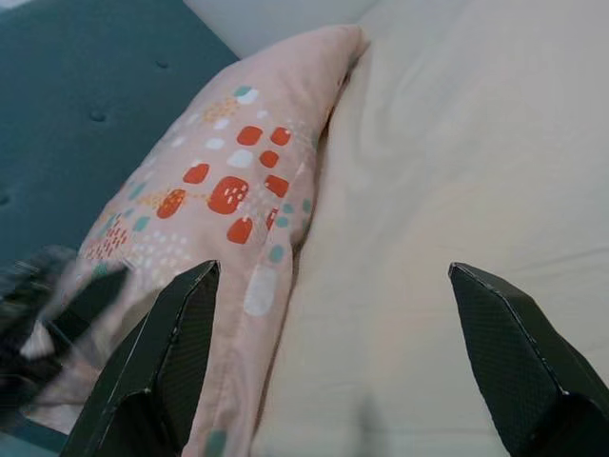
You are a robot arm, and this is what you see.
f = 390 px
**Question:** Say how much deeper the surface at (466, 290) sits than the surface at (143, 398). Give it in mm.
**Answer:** roughly 41 mm

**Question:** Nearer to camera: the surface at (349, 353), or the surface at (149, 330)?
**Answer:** the surface at (149, 330)

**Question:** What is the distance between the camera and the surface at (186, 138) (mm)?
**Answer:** roughly 446 mm

